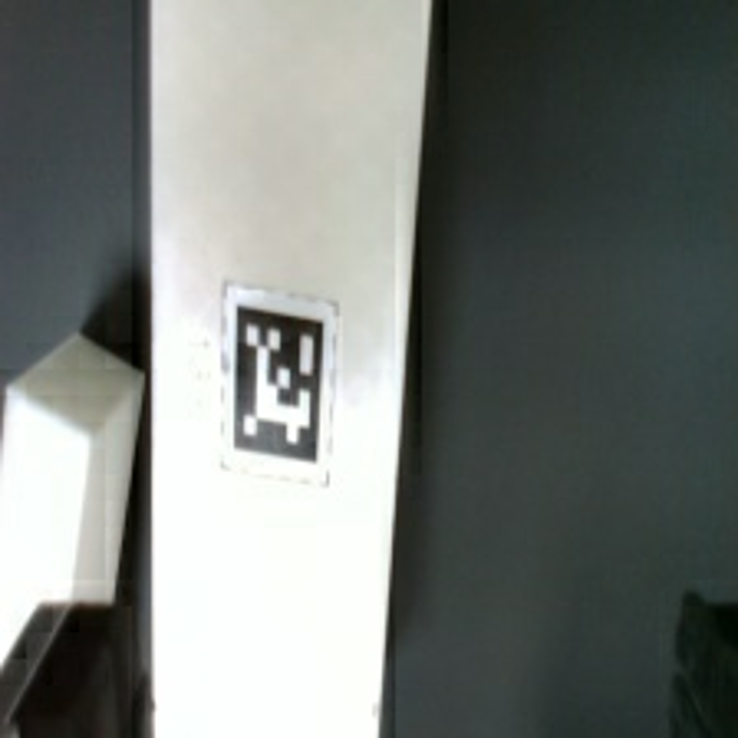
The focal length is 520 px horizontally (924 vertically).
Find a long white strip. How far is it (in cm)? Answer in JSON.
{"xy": [288, 133], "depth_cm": 11.4}
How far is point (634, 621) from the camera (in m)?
0.16
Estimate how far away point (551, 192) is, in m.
0.15
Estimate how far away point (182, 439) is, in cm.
12.5
